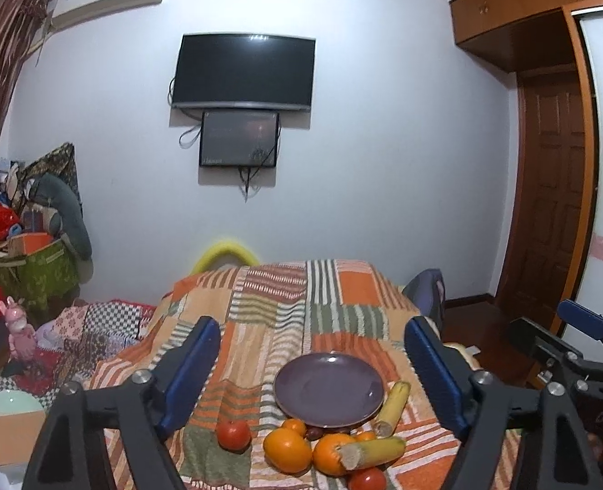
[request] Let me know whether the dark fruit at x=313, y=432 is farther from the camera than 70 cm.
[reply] No.
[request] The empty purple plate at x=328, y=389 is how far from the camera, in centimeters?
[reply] 43.7
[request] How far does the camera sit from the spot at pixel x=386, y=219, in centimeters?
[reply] 162.1
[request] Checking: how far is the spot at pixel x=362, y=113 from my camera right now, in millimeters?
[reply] 1427
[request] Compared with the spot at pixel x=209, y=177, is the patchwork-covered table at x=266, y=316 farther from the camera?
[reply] No.
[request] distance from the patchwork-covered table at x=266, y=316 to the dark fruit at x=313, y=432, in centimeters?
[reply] 34.5
